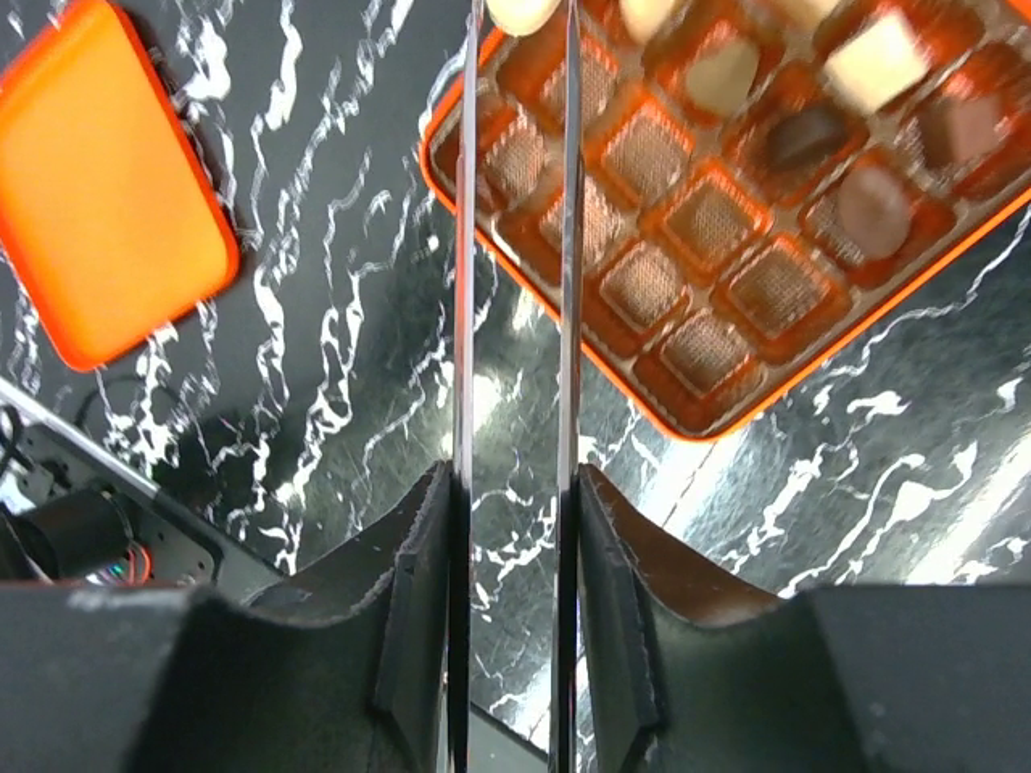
Let me know whether the chocolate at 875,218 exceeds 1.5 cm in width. Reply YES or NO.
YES

